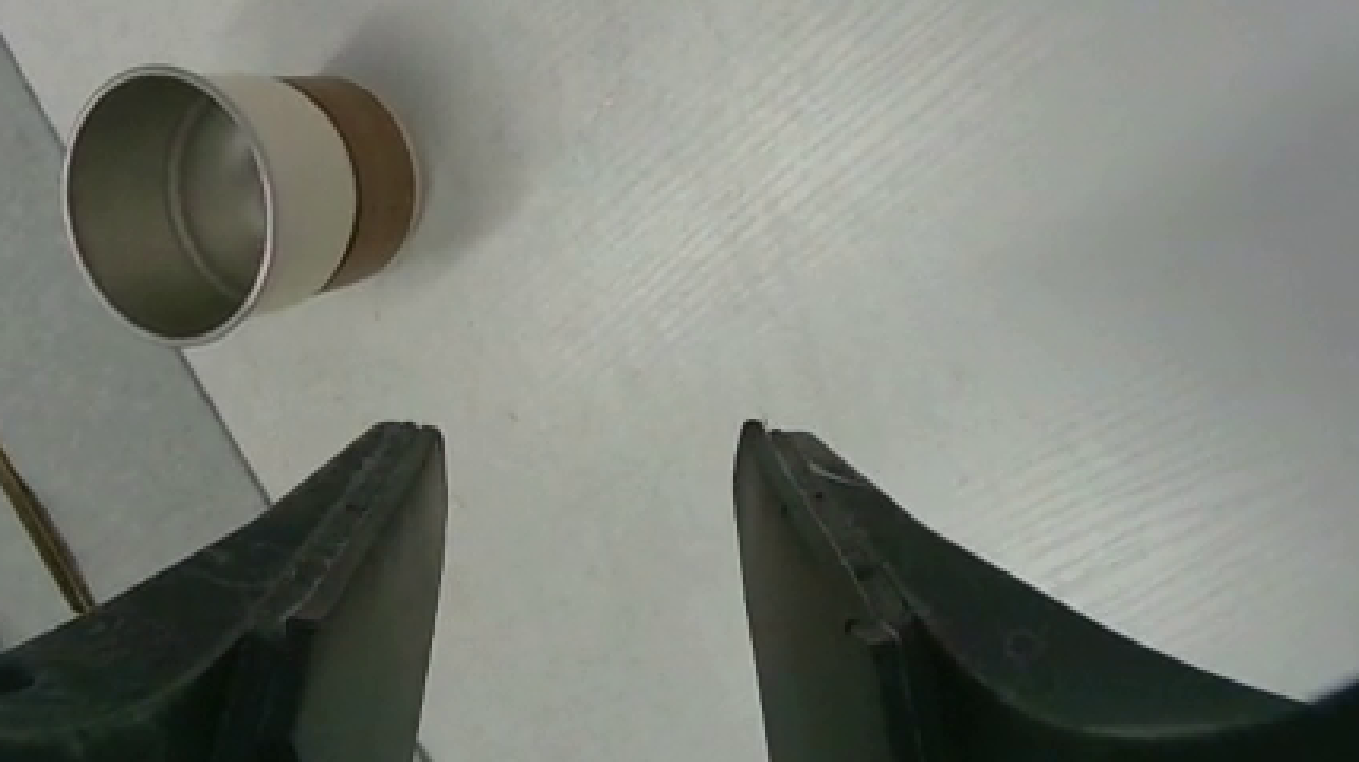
Could a parallel gripper set to 4 cm close around the cup at (230, 201)? (Y/N)
=> N
Depth to the cup at (230, 201), please. Report lengths in centimeters.
=> It's about 40.6 cm away.
